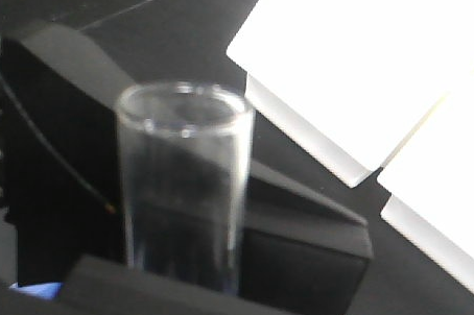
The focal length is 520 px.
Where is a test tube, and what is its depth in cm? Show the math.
Location: (185, 185)
Edges: (121, 180), (245, 191)
Span in the image = sqrt((245 - 121)^2 + (191 - 180)^2) = 124 px
Physical span ≈ 2.4 cm
Depth = focal length * physical span / span in the image = 520 * 2.4 / 124 = 10.1 cm
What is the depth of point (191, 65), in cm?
50.7
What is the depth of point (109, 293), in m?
0.07
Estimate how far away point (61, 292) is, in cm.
6.6
